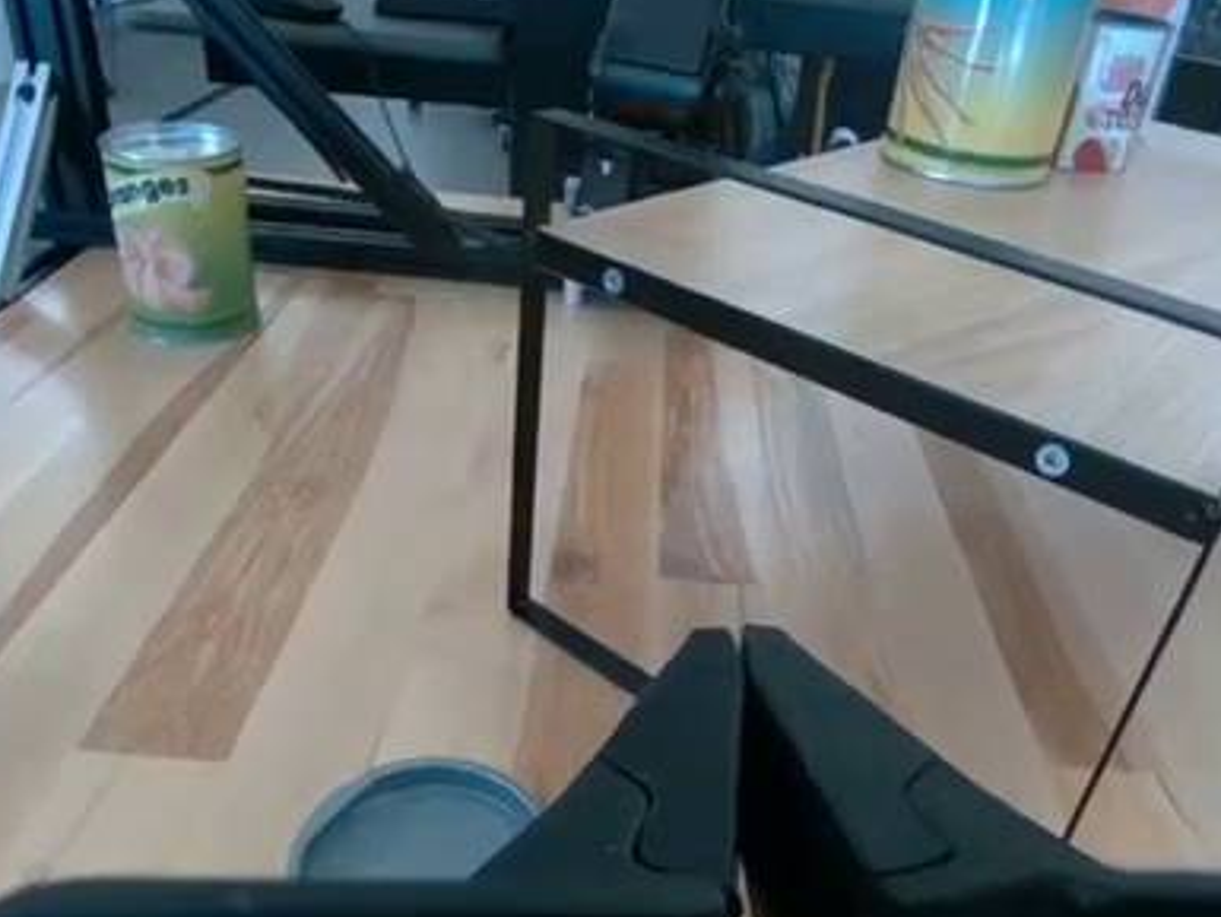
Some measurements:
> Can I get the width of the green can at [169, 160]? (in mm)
approx. 63 millimeters
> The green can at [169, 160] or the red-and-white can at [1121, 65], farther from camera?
the green can
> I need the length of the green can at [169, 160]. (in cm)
approx. 11.0 centimeters
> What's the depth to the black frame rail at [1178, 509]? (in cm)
approx. 21.4 centimeters
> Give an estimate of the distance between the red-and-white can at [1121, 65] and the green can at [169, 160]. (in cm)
approx. 43.1 centimeters
